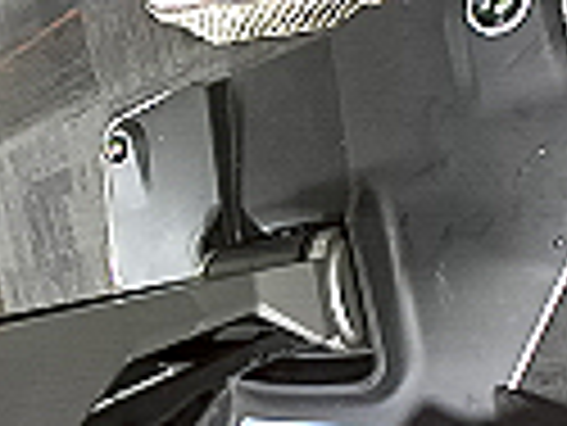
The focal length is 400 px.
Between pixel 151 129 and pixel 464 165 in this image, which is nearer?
pixel 464 165

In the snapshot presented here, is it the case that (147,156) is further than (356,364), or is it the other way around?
(147,156)

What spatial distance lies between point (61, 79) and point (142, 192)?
2.326ft

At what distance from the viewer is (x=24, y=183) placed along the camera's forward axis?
123.9cm

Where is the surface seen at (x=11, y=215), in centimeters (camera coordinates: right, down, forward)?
(-86.2, 0.8, 129.3)

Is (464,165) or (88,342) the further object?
(464,165)

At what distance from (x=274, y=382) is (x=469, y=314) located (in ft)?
0.781

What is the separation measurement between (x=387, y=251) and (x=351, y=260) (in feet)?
0.150

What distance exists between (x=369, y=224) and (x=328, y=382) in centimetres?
18.3

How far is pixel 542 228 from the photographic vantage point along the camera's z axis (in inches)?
13.99

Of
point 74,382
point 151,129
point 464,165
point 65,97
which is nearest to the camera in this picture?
point 74,382

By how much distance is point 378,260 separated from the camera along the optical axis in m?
0.426

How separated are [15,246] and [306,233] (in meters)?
1.245

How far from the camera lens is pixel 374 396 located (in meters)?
0.428

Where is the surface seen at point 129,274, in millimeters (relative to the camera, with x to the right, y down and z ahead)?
(-242, 97, 633)

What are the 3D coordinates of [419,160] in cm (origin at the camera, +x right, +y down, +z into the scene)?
(14.4, -5.5, 41.2)

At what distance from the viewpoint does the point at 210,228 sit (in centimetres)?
52.6

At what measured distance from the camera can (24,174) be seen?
1.233 metres

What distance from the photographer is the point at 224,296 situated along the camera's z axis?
33.5 cm

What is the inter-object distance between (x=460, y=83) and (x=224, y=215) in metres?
0.328

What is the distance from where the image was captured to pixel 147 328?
28.7cm

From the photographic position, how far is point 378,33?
1.439 feet

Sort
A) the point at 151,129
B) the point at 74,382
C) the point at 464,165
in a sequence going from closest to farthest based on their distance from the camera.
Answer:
1. the point at 74,382
2. the point at 464,165
3. the point at 151,129
